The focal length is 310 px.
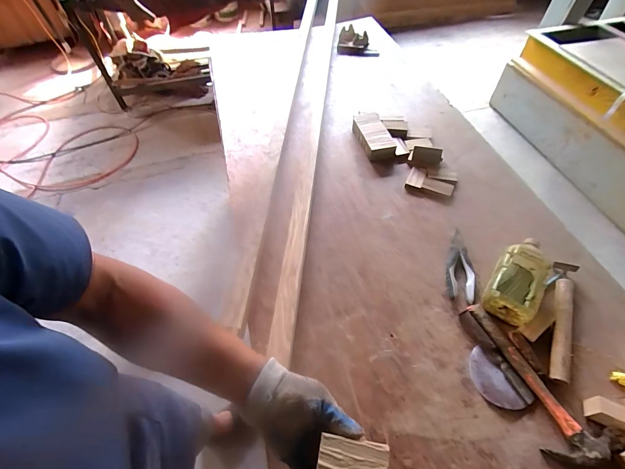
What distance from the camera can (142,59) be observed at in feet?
7.70

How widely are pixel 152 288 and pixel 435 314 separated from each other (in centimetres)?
55.0

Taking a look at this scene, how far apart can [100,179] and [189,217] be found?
683 millimetres

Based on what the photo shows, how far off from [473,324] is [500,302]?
0.226 feet

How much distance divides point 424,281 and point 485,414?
27.0 cm

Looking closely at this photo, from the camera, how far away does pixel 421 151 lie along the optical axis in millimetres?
916

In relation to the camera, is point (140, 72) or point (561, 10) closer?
point (561, 10)

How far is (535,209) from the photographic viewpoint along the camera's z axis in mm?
819

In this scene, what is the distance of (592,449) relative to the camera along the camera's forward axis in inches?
19.37

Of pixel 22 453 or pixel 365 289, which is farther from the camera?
pixel 365 289

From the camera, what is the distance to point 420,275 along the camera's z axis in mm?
717

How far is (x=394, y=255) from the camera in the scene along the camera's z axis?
2.474 ft

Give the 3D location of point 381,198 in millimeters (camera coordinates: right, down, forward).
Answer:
(190, -98, 845)

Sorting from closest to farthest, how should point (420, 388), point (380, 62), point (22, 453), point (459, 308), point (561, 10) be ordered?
1. point (22, 453)
2. point (420, 388)
3. point (459, 308)
4. point (380, 62)
5. point (561, 10)

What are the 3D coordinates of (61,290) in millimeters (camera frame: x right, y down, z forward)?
(-240, 54, 293)

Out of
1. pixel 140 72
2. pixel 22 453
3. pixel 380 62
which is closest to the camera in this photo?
pixel 22 453

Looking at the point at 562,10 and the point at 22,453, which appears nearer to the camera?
the point at 22,453

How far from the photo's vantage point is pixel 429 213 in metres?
0.83

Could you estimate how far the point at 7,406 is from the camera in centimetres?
20.2

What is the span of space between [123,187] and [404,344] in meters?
1.90

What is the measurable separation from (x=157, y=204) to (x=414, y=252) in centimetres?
156.1

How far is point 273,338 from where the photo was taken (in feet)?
1.93

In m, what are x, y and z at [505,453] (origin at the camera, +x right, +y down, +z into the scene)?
(0.326, 0.369, 0.517)
